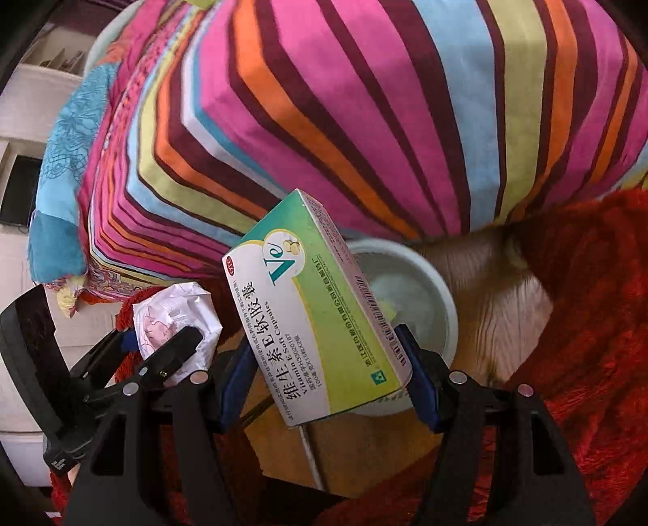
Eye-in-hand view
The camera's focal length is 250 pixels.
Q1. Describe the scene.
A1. A black gripper is holding a green and white box with Chinese text on it. Behind it are brightly striped fabric, a round whitish bin on a wooden floor, and fuzzy red fabric. A crumpled white wrapper lies to the left of the box.

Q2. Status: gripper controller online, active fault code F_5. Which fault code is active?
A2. F_5

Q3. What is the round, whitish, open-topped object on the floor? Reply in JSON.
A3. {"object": "bin"}

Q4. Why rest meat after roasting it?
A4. Resting lets the juices settle back through the meat, so it stays moist when carved.

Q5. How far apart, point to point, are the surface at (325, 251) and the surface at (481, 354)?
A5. ~0.505 m

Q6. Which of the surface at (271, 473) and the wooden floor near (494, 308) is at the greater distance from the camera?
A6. The surface at (271, 473)

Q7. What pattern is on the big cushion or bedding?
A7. Multicoloured stripes

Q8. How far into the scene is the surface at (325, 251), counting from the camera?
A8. ~0.085 m

